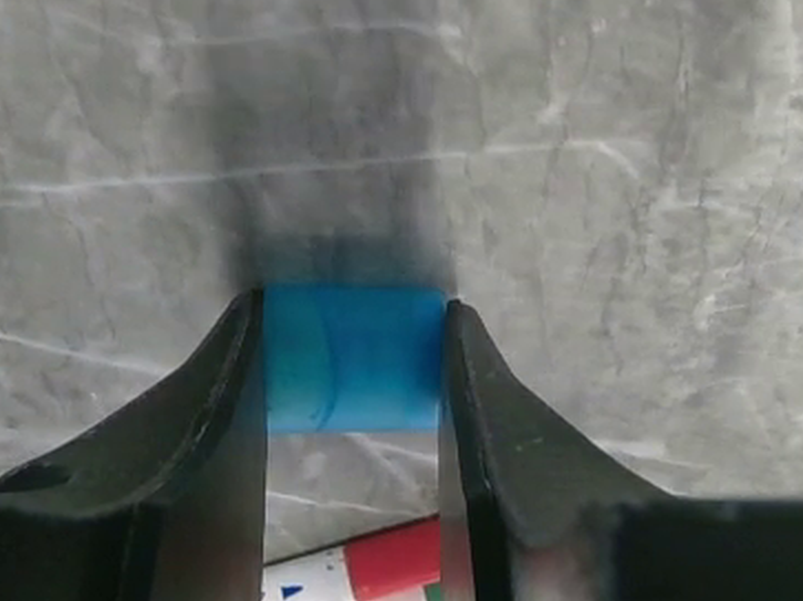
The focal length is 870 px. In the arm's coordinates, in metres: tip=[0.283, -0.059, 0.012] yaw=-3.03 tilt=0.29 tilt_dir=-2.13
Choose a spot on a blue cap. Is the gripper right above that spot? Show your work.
Blue cap: pixel (350, 361)
Spot straight below the gripper: (367, 320)
Error right in the image ≈ -0.004 m
Error up in the image ≈ -0.001 m
Image right, in the arm's axes = (cos(yaw), sin(yaw)) = (cos(-3.03), sin(-3.03)) = (-0.994, -0.111)
Image up, in the arm's axes = (-sin(yaw), cos(yaw)) = (0.111, -0.994)
Move = error right · image right + error up · image up = -0.004 · (-0.994, -0.111) + (-0.001) · (0.111, -0.994) = (0.004, 0.001) m
Target = tip + move = (0.283, -0.059) + (0.004, 0.001) = (0.287, -0.058) m
Length of the move = √(0.004² + 0.001²) = 0.004 m
Lined up (within 0.02 m)? 0.004 < 0.02, so yes
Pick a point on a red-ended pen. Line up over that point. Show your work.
Red-ended pen: pixel (361, 566)
Spot straight below the gripper: (367, 320)
Error right in the image ≈ -0.003 m
Error up in the image ≈ -0.074 m
Image right, in the arm's axes = (cos(yaw), sin(yaw)) = (cos(-3.03), sin(-3.03)) = (-0.994, -0.111)
Image up, in the arm's axes = (-sin(yaw), cos(yaw)) = (0.111, -0.994)
Move = error right · image right + error up · image up = -0.003 · (-0.994, -0.111) + (-0.074) · (0.111, -0.994) = (-0.005, 0.074) m
Target = tip + move = (0.283, -0.059) + (-0.005, 0.074) = (0.278, 0.015) m
Length of the move = √((-0.005)² + 0.074²) = 0.074 m
Lined up before the move (within 0.02 m)? 0.074 ≥ 0.02, so no
